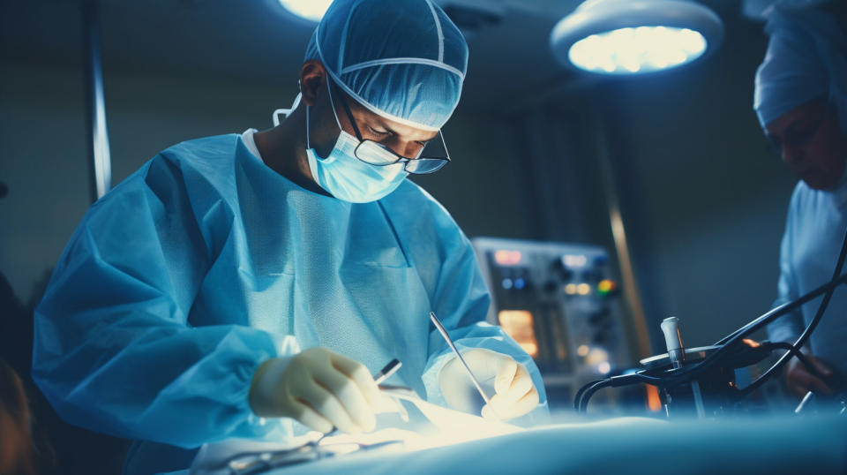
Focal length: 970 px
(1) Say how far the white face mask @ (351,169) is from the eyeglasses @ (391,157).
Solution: approx. 0.06 meters
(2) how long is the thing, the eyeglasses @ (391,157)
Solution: approx. 0.17 meters
